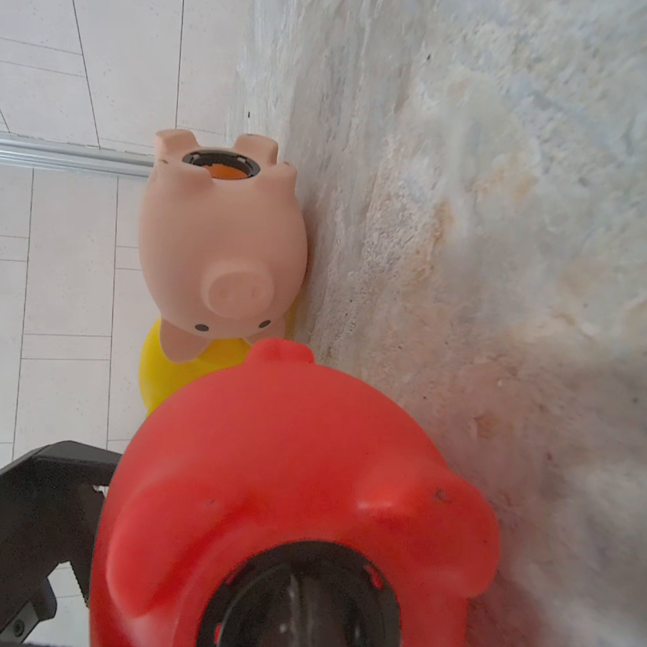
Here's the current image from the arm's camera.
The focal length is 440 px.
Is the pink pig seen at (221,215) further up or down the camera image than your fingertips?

Up.

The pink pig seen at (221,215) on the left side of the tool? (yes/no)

Yes.

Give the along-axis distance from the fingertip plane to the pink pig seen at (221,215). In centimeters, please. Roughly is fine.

About 17 centimeters.

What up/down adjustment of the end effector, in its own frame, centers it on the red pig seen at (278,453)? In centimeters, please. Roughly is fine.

Up: 3 centimeters.

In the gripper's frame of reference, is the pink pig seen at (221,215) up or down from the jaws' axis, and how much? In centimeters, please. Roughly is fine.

Up: 4 centimeters.

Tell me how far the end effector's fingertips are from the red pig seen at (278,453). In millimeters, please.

About 32 millimeters.

